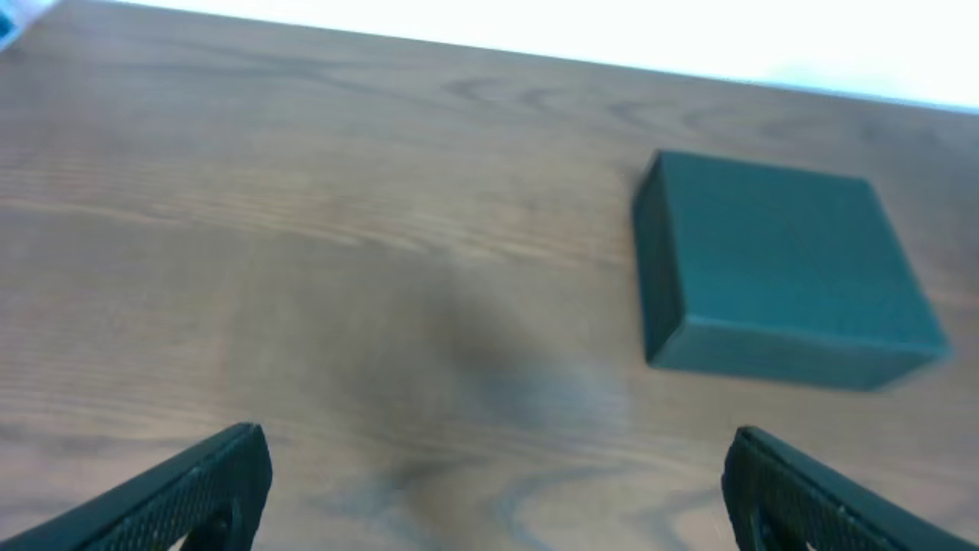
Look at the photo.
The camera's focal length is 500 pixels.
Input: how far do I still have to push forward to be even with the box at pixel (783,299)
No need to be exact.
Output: 25 cm.
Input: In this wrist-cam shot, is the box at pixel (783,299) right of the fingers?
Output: Yep.
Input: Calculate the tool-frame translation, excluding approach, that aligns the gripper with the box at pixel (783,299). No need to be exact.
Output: 22 cm to the right and 10 cm down.
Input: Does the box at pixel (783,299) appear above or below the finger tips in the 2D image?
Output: Above.
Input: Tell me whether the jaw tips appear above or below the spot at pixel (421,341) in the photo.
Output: Below.
